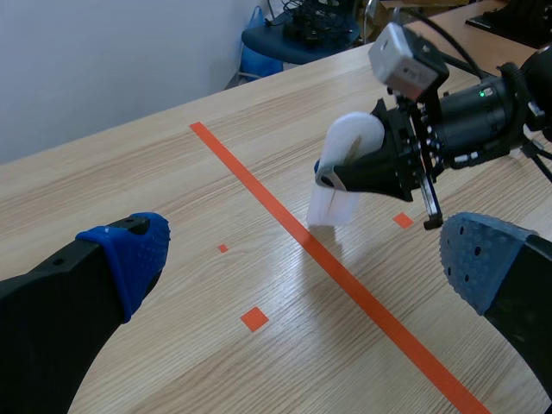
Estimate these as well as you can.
how much farther the surface at column 260, row 20 is than the surface at column 278, row 115	1.148 metres
extra depth of the surface at column 516, row 159 over the surface at column 258, row 392	0.204 metres
the surface at column 209, row 269/the surface at column 357, row 159 closer to camera	the surface at column 357, row 159
depth reading for the surface at column 305, row 276	0.347 metres
the surface at column 305, row 276 / the surface at column 209, row 269 distance	0.099 metres
